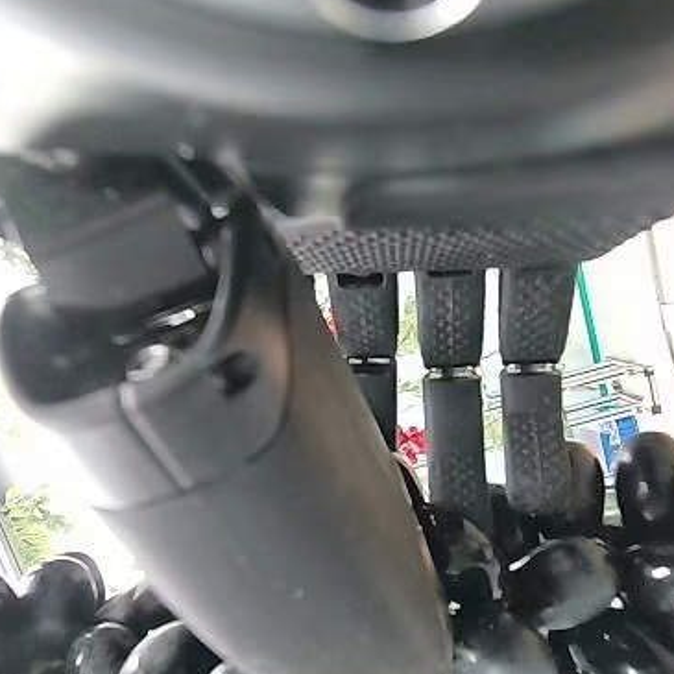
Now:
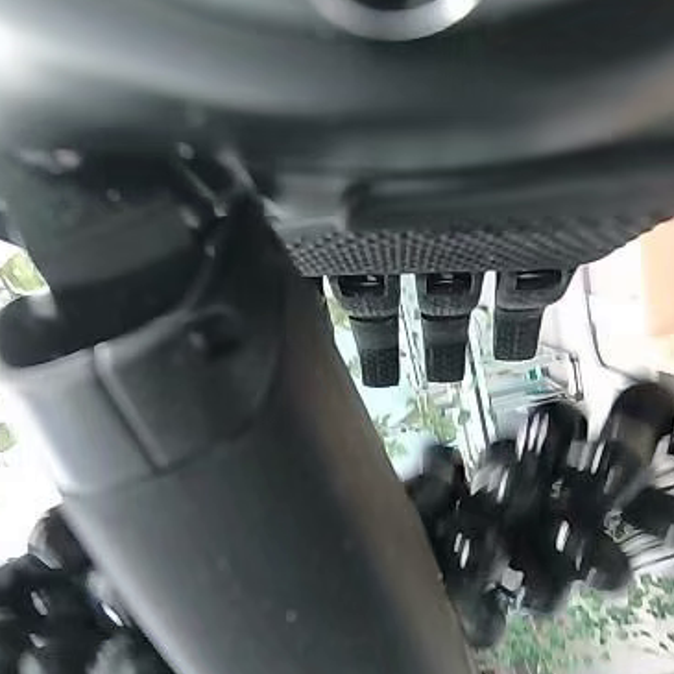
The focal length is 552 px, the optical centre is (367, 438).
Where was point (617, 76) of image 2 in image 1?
on the gripper
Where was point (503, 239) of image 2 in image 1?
on the gripper
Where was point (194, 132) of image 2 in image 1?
on the gripper
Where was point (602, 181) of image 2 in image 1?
on the gripper
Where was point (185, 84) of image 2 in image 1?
on the gripper
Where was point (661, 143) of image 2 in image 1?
on the gripper
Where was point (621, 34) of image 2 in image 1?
on the gripper
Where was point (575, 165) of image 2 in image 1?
on the gripper
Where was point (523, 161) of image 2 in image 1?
on the gripper
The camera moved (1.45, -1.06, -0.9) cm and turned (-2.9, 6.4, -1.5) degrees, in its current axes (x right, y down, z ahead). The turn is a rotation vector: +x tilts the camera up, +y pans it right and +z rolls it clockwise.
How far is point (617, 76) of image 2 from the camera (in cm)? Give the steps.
Same point in image 1: it moves with the camera, so can't triangulate
Estimated depth ≈ 4.0 cm
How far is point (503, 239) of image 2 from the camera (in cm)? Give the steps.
Same point in image 1: it moves with the camera, so can't triangulate
Estimated depth ≈ 7.2 cm
